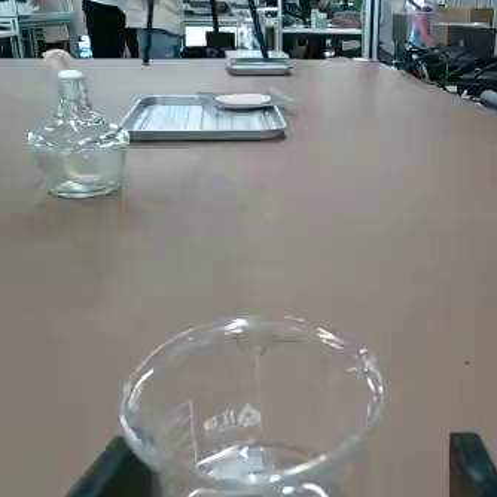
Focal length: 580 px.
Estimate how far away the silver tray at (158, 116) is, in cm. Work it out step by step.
Real size ≈ 20.3 cm
Edges: (124, 117), (283, 117)
Apparent size = 283 − 124 = 159 px
Distance = focal length × real size ÷ apparent size = 580 × 20.3 ÷ 159 = 74.1 cm
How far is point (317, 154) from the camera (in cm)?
63.3
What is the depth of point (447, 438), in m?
0.221
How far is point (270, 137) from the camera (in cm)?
69.3
